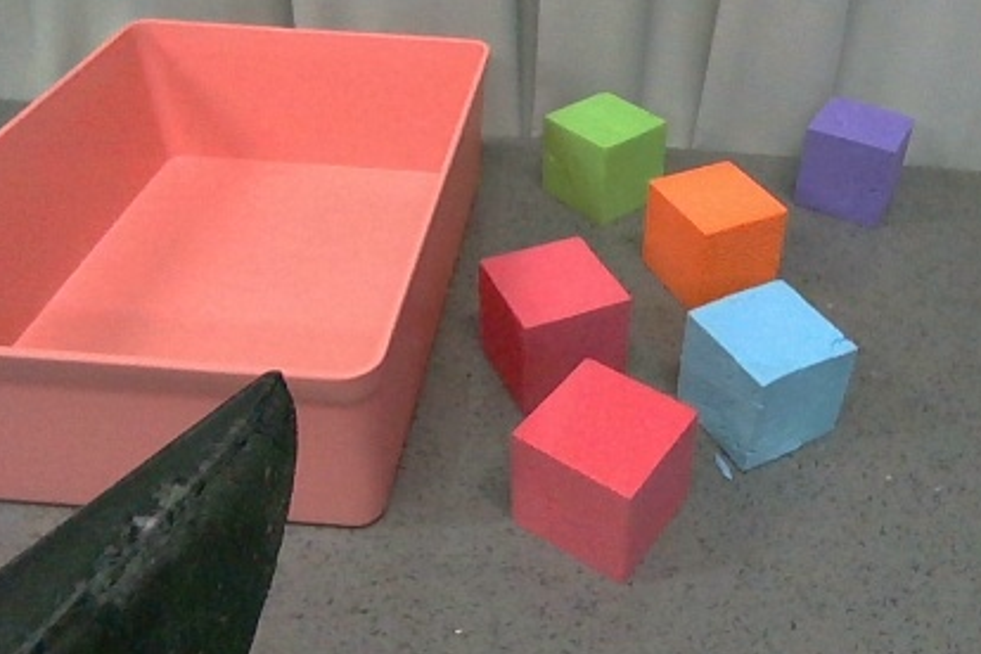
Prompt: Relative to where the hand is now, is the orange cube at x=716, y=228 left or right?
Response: right

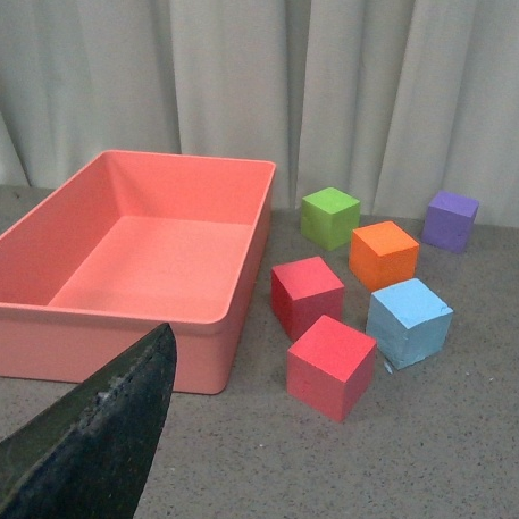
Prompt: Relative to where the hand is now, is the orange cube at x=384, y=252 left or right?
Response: right

